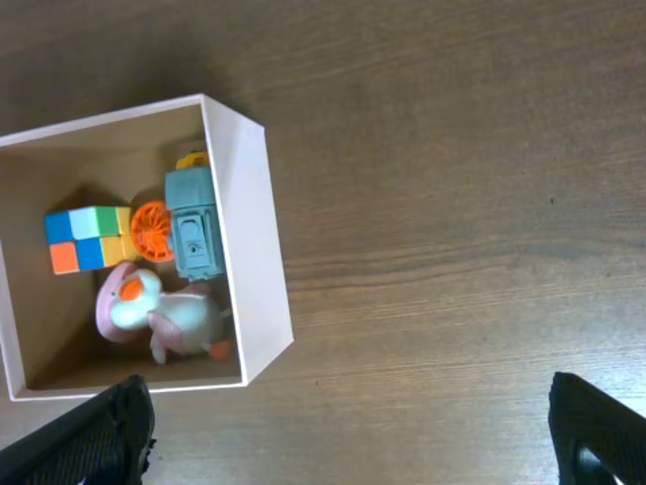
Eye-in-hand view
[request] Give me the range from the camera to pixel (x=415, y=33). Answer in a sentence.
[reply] The depth is 34.2 centimetres.
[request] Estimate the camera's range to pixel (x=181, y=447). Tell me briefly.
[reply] Roughly 41.1 centimetres.
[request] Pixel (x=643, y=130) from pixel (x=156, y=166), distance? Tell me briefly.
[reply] Around 39.4 centimetres.
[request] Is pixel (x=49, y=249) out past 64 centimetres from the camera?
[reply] no
